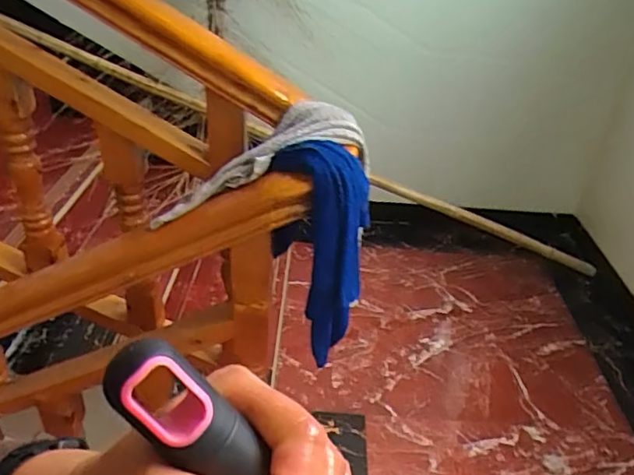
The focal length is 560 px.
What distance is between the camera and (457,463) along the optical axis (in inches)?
52.41

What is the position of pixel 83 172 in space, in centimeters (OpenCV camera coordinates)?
(-65.2, -18.2, 155.9)

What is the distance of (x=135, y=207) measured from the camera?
0.922m

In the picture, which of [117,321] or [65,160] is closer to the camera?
[117,321]

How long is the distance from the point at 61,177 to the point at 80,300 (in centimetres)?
90.9

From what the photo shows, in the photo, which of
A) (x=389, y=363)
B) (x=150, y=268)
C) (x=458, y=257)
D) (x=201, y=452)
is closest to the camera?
(x=201, y=452)

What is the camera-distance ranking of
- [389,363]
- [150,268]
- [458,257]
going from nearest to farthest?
[150,268] < [389,363] < [458,257]

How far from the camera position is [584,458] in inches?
53.51

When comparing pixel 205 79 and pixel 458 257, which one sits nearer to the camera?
pixel 205 79

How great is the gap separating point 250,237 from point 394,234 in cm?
147.2

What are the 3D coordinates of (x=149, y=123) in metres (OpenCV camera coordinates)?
(-0.258, -0.176, 0.859)

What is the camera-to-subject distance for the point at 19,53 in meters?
0.813

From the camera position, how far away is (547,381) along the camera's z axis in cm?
157.6

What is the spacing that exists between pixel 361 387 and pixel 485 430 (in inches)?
13.29

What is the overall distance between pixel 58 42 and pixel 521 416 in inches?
68.42

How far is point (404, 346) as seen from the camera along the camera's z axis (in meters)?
1.647

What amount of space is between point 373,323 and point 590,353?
64.6 centimetres

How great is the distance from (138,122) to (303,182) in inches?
12.10

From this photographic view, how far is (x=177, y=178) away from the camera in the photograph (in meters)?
1.781

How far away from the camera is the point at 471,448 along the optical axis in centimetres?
136.6

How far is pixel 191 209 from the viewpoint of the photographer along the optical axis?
78.3 cm

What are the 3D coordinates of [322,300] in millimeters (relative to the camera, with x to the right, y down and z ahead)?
(7, 92, 815)

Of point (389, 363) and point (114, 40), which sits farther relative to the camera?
point (114, 40)
